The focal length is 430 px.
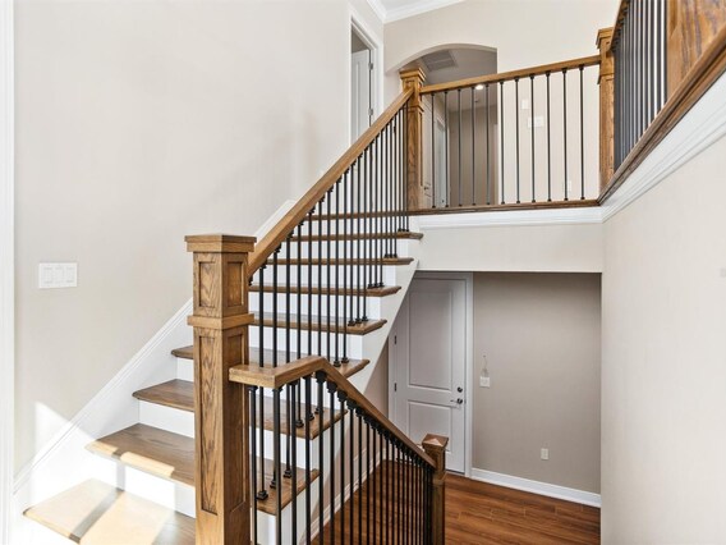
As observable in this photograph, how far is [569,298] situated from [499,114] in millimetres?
1894

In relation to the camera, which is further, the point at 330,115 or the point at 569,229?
the point at 330,115

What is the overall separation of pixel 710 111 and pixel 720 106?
0.05 meters

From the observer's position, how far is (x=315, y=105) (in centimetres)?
383

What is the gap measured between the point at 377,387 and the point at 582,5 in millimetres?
4338

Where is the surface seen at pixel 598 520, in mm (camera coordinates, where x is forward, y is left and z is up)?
(3977, -2173, -2279)

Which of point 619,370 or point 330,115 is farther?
point 330,115

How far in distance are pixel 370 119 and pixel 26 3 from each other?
368 centimetres

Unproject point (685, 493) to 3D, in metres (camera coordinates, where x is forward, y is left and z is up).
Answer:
(1.06, -0.79, -0.54)

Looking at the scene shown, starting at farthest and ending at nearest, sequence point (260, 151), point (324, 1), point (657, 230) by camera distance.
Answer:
point (324, 1)
point (260, 151)
point (657, 230)

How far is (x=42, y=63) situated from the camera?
1.79 meters

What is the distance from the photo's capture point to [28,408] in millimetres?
1748

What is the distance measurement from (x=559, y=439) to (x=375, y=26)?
490 centimetres

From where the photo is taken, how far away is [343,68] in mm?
4298

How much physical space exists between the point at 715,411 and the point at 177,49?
2.83m

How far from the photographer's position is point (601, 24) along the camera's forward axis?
13.1ft

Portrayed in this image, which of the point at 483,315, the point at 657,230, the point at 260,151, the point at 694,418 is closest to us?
the point at 694,418

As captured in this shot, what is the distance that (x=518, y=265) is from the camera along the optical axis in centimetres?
287

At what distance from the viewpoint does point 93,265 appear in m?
1.99

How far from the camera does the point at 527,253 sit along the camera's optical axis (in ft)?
9.35

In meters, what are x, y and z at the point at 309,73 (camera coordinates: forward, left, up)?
(3.74, 0.47, 1.74)

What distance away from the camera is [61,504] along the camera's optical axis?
1.75m
